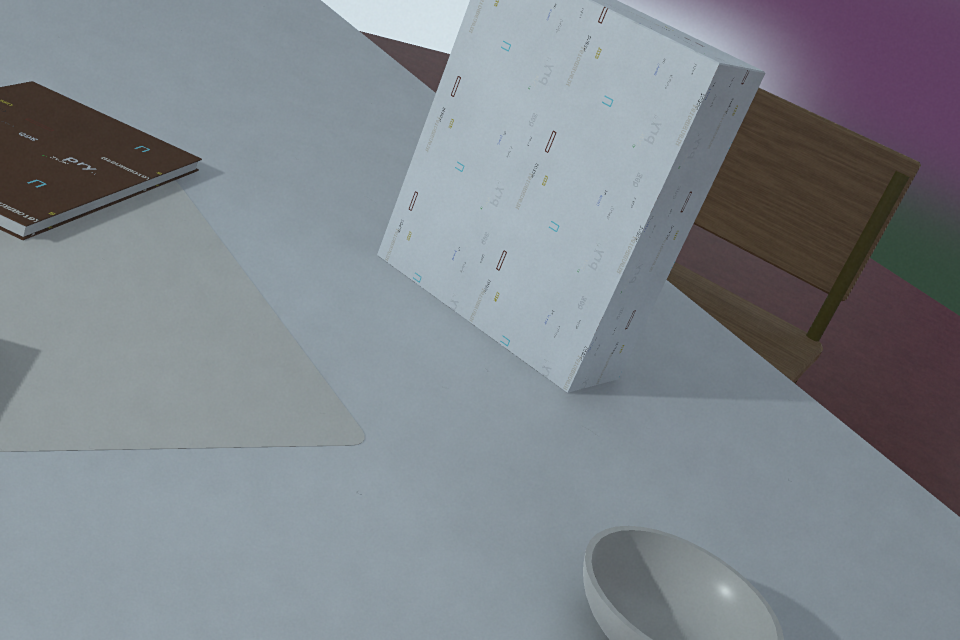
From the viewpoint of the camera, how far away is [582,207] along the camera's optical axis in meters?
0.653

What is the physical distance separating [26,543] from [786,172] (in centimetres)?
198.1

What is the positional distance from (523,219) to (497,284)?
0.045 m

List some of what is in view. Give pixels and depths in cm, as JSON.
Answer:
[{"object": "box", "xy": [564, 176], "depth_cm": 65.8}]

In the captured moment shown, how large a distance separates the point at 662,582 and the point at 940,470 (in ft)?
9.632

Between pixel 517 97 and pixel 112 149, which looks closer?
pixel 517 97

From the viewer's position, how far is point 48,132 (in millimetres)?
710

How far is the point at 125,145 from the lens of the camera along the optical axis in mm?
739

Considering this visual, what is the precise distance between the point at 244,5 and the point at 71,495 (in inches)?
38.00

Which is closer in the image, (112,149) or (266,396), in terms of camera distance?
(266,396)

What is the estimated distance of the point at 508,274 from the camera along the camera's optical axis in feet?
2.263

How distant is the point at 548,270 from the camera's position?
67.1cm

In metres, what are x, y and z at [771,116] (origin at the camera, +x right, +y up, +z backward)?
(0.567, 0.396, -2.182)

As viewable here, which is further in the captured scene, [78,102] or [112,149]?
[78,102]

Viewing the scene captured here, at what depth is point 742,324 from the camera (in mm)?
2137

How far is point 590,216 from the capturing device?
65.0 cm

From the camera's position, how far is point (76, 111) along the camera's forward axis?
0.761 meters

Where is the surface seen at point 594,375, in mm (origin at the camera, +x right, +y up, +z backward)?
(70, -34, -687)
